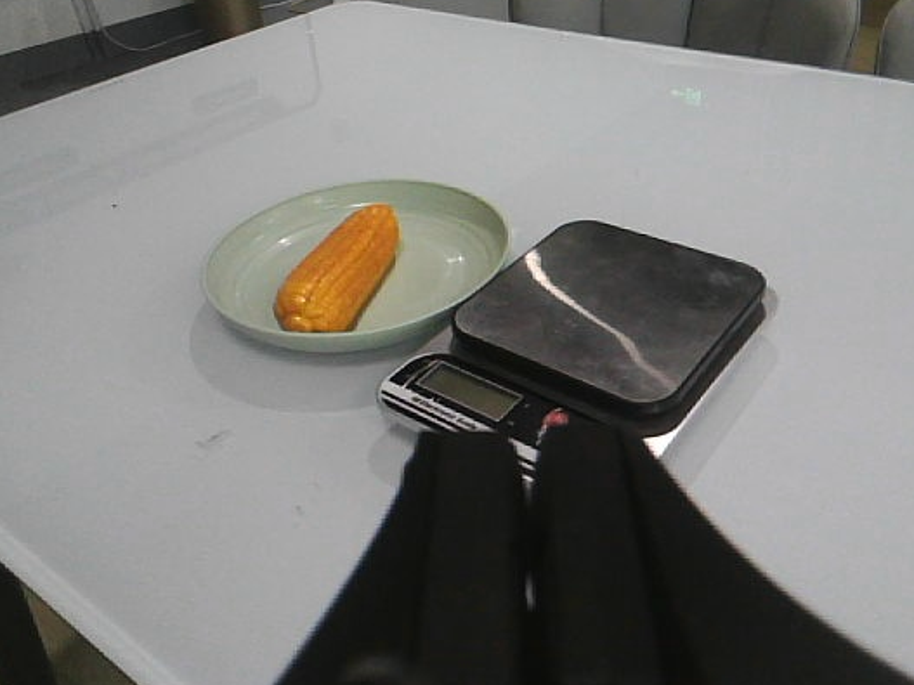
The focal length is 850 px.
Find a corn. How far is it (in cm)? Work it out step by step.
Position in the image: (326, 292)
Endpoints: (316, 247), (369, 299)
Size in pixels = sqrt((369 - 316)^2 + (299 - 247)^2) = 74 px
Physical size: about 4.5 cm
Distance = focal length * physical size / size in pixels = 850 * 4.5 / 74 = 51.7 cm
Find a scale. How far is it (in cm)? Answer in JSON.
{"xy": [611, 323], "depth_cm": 45.2}
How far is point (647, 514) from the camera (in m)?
0.09
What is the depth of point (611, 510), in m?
0.09
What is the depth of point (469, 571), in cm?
8.1
